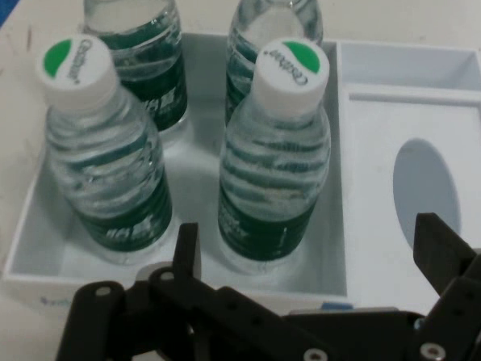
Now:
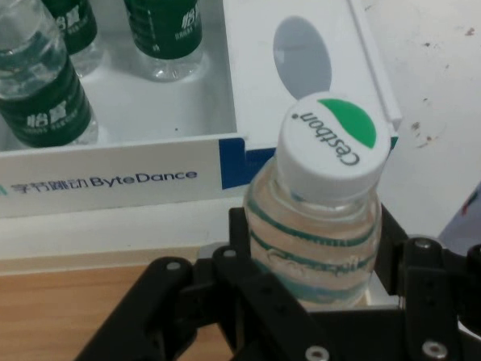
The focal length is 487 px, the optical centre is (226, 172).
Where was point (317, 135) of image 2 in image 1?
out of view
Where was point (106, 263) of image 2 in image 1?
out of view
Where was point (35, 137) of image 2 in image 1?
[112, 244]
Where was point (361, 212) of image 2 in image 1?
out of view
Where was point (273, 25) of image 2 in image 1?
[395, 147]
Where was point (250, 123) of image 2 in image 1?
[361, 278]
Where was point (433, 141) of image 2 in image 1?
out of view
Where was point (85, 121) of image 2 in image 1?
[166, 225]
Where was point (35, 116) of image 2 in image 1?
[117, 230]
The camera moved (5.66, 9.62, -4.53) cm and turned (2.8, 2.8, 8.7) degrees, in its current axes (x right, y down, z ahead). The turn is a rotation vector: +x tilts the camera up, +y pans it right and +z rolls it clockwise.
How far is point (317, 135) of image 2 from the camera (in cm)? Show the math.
In image 1: out of view, so can't triangulate
Estimated depth: about 14.8 cm
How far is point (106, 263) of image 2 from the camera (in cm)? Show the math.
In image 1: out of view, so can't triangulate
Estimated depth: about 34.9 cm
